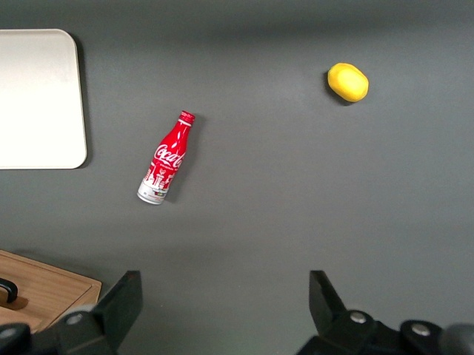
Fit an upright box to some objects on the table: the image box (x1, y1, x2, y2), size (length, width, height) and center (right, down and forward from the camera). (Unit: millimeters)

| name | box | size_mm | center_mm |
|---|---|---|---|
| red coca-cola bottle | [137, 111, 195, 205] | [188, 50, 51] | [-129, -37, 551] |

